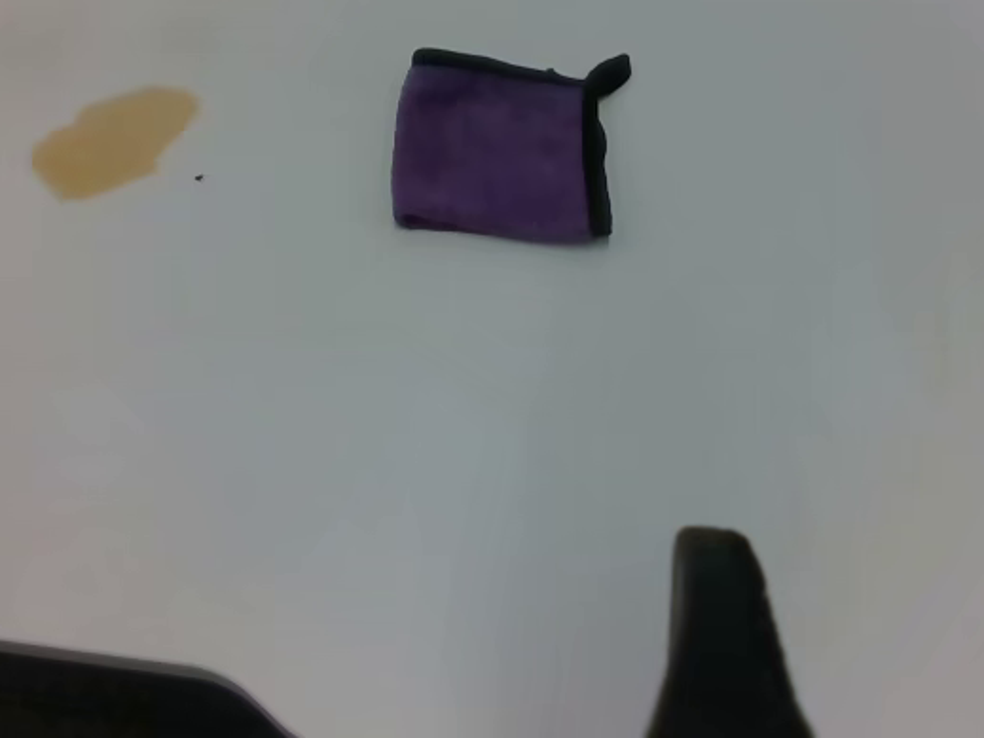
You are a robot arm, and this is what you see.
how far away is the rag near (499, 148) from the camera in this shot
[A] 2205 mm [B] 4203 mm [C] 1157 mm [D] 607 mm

[D]

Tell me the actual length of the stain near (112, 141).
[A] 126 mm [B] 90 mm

[B]

